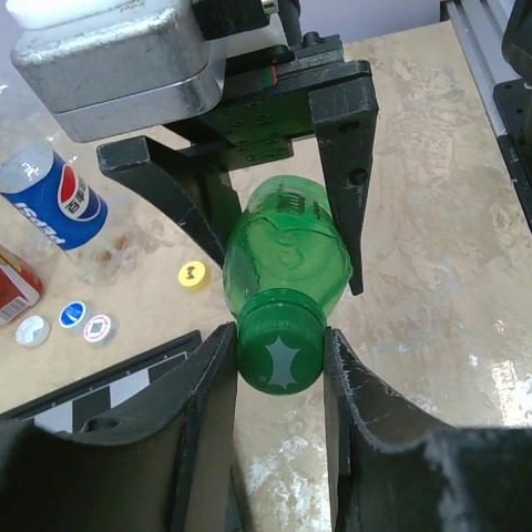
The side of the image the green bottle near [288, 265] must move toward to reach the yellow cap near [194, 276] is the left.
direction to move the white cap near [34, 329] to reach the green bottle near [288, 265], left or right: right
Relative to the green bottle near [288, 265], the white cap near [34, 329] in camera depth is farther.
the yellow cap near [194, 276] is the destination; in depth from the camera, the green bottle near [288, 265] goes farther
